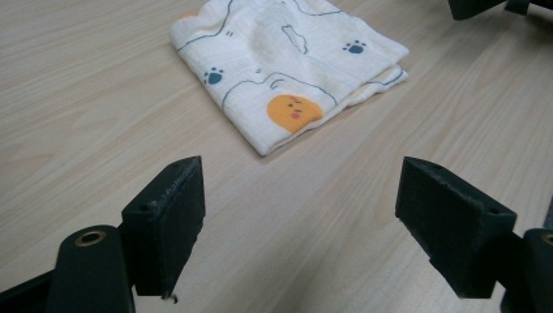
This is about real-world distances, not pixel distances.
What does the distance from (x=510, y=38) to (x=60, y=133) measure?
38.7 centimetres

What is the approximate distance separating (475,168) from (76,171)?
0.242 m

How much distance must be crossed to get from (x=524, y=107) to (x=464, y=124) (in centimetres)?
5.9

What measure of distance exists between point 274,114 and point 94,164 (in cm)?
11.1

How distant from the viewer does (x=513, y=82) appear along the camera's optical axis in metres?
0.231

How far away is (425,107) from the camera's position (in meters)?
0.209

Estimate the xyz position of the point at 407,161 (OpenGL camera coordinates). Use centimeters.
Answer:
(4.4, -0.1, -9.4)

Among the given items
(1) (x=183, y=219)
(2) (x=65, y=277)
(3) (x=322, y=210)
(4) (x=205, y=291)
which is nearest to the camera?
(2) (x=65, y=277)

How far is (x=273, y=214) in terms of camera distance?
0.153 m

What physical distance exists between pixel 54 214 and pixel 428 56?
0.966ft

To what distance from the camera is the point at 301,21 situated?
9.73 inches

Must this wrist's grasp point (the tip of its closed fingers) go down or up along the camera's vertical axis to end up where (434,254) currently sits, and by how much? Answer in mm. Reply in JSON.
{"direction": "down", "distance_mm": 21}

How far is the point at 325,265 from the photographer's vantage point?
13.9 centimetres

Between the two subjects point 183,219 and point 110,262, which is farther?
point 183,219

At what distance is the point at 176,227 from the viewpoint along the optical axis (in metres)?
0.077

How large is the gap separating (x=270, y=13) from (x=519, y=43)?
237mm

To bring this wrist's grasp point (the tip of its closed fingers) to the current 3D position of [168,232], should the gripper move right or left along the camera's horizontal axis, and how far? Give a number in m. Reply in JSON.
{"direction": "left", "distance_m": 0.037}

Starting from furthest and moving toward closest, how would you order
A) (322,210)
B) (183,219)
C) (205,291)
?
(322,210) > (205,291) > (183,219)

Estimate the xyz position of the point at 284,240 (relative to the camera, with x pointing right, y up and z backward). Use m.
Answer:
(0.004, -0.043, -0.145)

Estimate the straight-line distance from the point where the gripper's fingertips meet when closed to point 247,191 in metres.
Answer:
0.055

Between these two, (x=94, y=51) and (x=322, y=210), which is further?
(x=94, y=51)

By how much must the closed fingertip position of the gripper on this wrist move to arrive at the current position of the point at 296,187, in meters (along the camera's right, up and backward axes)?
(0.002, -0.010, -0.050)

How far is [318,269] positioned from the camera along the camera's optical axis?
0.451 feet

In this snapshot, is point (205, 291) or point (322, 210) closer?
point (205, 291)

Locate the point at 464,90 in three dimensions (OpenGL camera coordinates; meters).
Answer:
(0.149, 0.053, -0.223)

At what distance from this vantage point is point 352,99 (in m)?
0.202

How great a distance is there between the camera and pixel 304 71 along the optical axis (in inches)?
8.15
